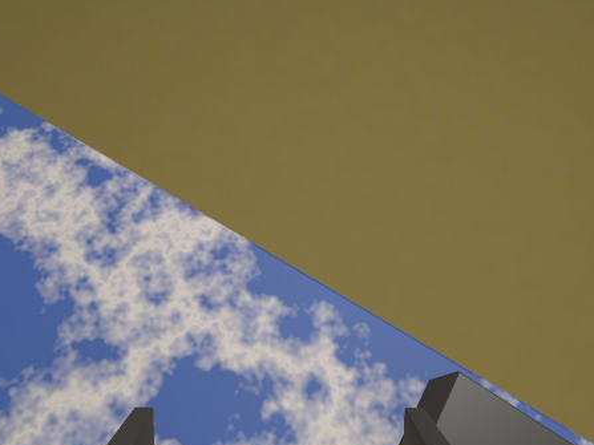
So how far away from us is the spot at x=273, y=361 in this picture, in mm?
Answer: 273 mm
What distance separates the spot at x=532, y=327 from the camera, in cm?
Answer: 100.9 cm
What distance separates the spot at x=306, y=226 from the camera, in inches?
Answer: 41.4 in
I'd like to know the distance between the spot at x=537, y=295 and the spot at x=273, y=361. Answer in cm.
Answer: 95.5 cm
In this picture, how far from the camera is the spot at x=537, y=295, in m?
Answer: 1.044 m
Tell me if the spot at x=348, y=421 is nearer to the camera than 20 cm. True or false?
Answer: False
